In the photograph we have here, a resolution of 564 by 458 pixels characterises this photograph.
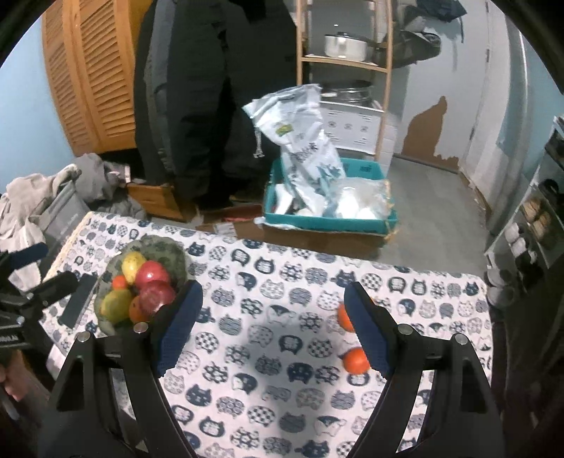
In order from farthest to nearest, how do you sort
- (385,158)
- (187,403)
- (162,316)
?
(385,158) > (187,403) > (162,316)

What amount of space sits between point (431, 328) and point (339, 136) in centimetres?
62.0

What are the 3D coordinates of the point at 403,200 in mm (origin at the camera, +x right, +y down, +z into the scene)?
(748, -157, 1085)

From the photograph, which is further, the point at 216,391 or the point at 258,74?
the point at 258,74

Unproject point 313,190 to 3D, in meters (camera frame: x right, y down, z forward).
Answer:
(0.112, -0.102, 0.582)

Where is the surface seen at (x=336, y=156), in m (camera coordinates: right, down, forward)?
(0.196, -0.219, 0.624)

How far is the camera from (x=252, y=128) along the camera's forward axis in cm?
55.5

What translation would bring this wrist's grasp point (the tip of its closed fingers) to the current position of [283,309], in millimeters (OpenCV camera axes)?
(17, 104, 229)

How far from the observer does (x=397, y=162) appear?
1359mm

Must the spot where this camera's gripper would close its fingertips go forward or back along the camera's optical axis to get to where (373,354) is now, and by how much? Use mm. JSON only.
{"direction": "back", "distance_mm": 57}

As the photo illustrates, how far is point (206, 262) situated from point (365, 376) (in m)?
0.361

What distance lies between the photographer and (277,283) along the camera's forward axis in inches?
15.31

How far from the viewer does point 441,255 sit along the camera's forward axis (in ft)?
2.692

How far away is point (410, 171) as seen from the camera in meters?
1.288

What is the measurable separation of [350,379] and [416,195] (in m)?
1.218

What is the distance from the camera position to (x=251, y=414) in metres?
0.235

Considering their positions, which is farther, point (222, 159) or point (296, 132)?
point (222, 159)

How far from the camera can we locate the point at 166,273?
363mm

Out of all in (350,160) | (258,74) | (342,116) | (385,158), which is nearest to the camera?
(258,74)

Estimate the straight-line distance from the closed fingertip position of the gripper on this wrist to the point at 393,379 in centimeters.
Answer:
9.0

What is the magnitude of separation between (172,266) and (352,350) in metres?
0.380

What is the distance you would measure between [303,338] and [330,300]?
0.277ft

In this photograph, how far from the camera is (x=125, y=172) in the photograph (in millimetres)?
903

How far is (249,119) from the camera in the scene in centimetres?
53.7

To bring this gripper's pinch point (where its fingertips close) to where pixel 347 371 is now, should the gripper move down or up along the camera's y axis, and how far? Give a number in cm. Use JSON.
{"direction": "down", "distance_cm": 18.4}

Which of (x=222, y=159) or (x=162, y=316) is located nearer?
(x=162, y=316)

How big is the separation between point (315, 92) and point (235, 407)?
714 mm
